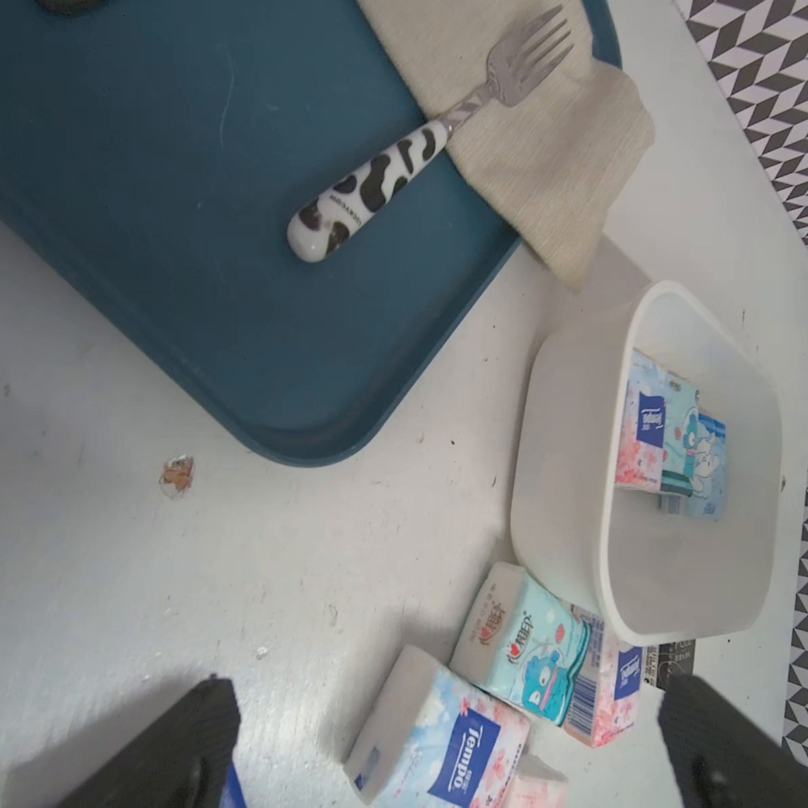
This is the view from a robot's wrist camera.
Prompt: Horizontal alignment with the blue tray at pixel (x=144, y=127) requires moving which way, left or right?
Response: From what I can see, left.

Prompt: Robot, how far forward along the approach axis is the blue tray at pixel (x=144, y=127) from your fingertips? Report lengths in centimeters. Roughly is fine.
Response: 10 cm or so.

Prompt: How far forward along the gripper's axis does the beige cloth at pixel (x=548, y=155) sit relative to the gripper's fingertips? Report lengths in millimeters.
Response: Around 195 mm to go.

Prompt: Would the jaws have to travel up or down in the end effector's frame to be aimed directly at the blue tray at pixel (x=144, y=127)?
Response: Move the gripper up.

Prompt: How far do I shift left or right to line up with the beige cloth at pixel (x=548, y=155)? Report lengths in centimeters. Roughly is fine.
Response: 6 cm right.

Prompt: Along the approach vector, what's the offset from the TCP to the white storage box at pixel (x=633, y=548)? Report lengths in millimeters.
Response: 200 mm in the pointing direction.

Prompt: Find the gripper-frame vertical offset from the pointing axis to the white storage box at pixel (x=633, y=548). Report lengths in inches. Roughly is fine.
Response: You'd move 6 in down.

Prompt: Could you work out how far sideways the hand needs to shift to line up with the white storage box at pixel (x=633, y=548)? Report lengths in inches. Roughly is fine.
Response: My estimate is 6 in right.

